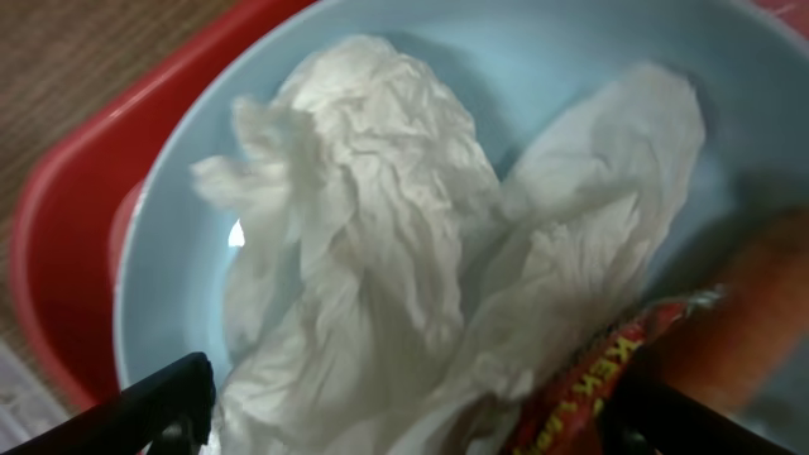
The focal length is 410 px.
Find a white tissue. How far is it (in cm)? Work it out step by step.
Location: (363, 183)
Edge pixels: (244, 245), (657, 245)
Size in the image = 657 − 244 = 413 px
Physical size ≈ 9.1 cm
Depth = focal length × physical size ÷ size in the image = 410 × 9.1 ÷ 413 = 9.0 cm
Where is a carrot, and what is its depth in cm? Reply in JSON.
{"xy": [723, 351], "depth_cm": 9.1}
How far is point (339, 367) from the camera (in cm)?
8.4
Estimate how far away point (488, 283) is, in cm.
9.0
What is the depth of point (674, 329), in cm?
9.3
